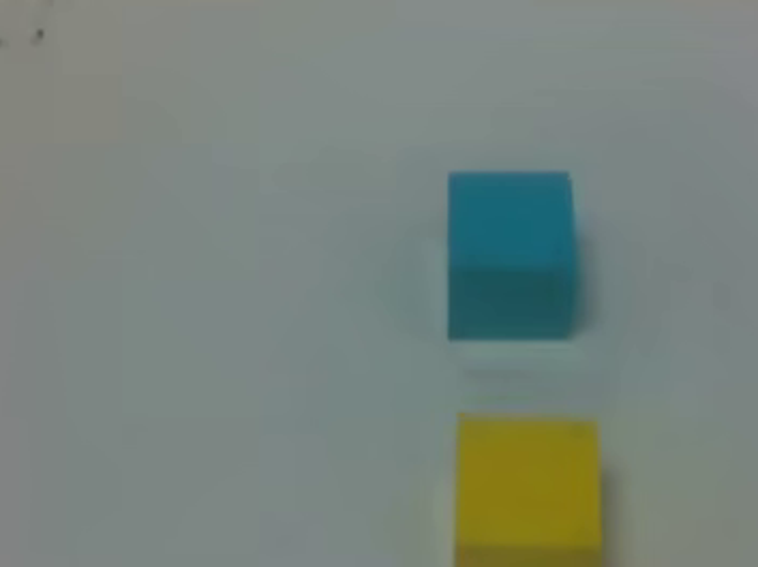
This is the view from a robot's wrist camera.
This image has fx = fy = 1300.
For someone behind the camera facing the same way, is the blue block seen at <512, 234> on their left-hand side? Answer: no
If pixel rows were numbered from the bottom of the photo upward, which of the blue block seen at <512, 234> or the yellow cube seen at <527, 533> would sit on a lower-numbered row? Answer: the yellow cube
